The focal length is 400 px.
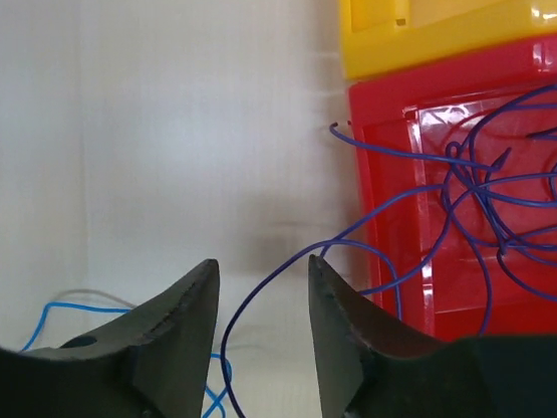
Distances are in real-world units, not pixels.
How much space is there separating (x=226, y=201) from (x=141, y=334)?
11.1 cm

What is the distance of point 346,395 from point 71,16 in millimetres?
188

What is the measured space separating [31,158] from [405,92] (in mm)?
167

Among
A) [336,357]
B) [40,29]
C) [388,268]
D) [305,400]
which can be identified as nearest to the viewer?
[336,357]

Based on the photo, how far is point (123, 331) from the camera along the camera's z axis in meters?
0.080

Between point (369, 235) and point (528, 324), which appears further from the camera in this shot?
point (528, 324)

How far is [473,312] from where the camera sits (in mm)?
189

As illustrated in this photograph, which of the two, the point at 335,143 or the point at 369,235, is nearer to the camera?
the point at 369,235

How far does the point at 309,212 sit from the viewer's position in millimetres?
187

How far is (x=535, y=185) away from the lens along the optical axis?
17.9 centimetres

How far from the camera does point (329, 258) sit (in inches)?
7.50

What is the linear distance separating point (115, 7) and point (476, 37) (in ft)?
0.480

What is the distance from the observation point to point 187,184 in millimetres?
185

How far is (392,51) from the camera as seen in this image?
131mm

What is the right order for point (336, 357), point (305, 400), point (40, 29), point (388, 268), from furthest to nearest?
point (305, 400) > point (40, 29) > point (388, 268) > point (336, 357)

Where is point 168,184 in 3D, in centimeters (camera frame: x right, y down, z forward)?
(-5.2, -1.1, 18.6)

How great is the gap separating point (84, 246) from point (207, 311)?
104 millimetres

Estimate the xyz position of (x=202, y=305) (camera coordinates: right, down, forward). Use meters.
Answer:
(-0.021, 0.027, 0.109)

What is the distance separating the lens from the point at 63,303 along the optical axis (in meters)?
0.196

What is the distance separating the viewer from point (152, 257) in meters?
0.192

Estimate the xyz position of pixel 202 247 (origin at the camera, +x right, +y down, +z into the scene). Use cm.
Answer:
(-3.7, 1.9, 19.1)

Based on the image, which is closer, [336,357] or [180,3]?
[336,357]

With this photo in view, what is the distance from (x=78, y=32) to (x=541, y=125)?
0.683ft
